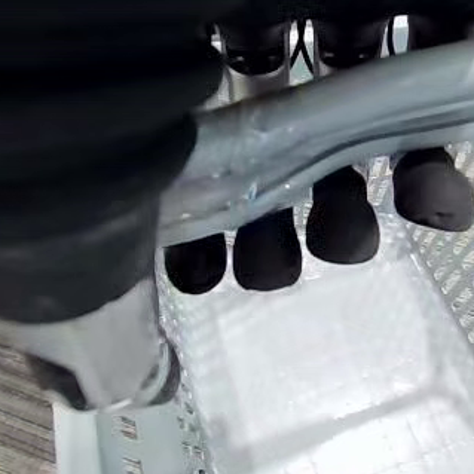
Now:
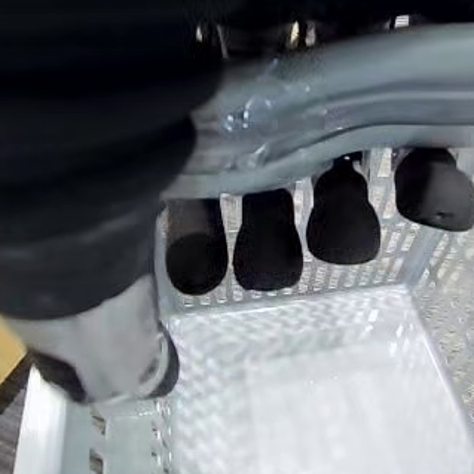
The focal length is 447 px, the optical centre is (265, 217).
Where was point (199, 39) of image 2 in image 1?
on the gripper
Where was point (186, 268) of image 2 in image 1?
on the gripper
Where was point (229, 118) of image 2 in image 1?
moved
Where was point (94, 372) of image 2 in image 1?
on the gripper
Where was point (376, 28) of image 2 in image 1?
on the gripper
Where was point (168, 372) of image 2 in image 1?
on the gripper
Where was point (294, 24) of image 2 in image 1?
on the gripper
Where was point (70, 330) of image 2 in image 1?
on the gripper
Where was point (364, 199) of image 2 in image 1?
on the gripper
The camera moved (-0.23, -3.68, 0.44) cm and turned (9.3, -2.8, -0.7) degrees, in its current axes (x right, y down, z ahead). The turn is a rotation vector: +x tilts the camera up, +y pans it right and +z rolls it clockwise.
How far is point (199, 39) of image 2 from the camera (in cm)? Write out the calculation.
Match in image 1: it moves with the camera, so can't triangulate
Estimated depth ≈ 5.7 cm
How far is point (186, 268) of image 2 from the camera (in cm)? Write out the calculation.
Match in image 1: it moves with the camera, so can't triangulate
Estimated depth ≈ 11.6 cm
